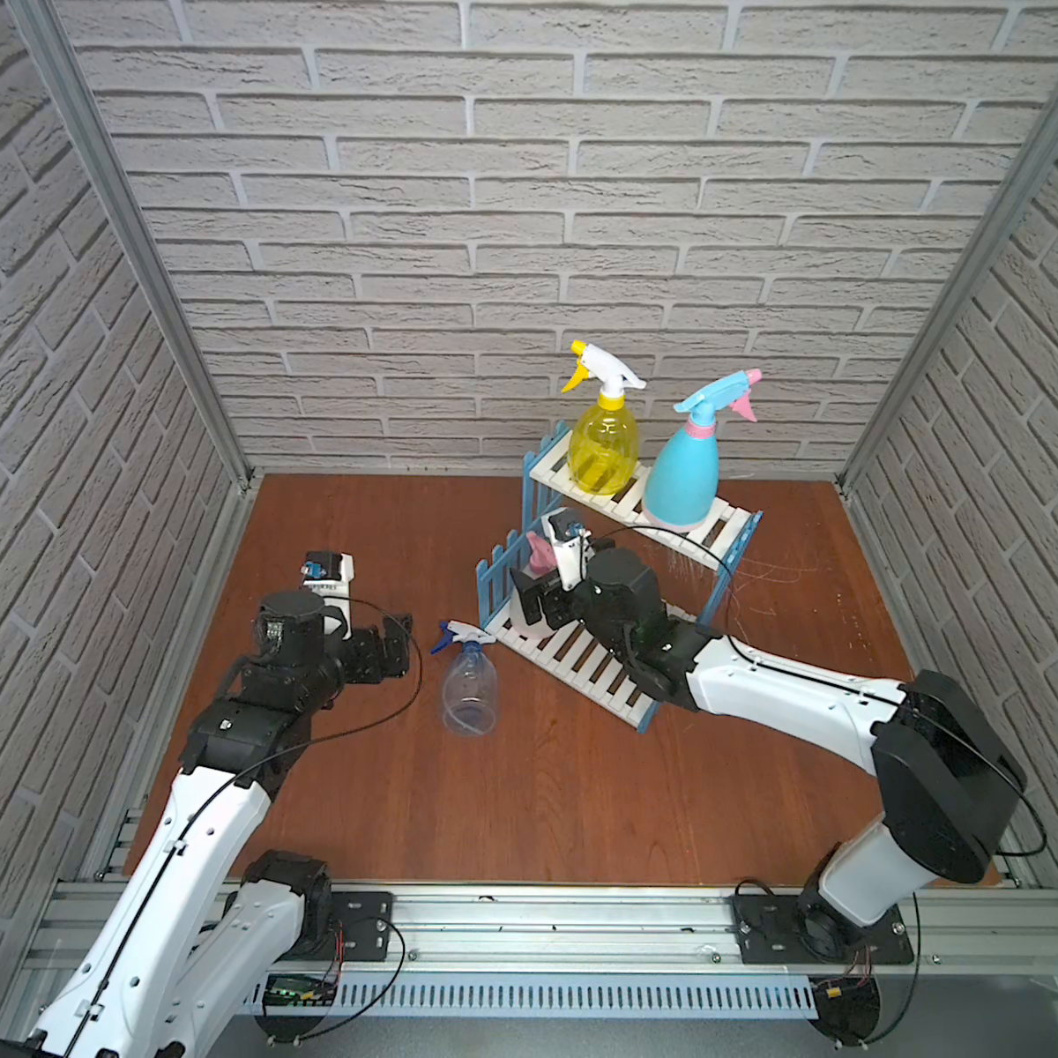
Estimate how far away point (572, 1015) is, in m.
0.704
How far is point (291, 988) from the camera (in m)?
0.732
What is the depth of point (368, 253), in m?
0.933
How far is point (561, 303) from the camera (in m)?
0.996
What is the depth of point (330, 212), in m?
0.888
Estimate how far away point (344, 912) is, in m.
0.759
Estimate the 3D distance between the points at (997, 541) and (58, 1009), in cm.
111.0
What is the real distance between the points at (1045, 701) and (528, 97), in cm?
99.2
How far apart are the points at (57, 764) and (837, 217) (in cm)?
124.4
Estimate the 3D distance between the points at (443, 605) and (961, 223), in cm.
93.8
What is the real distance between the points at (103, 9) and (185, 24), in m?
0.089
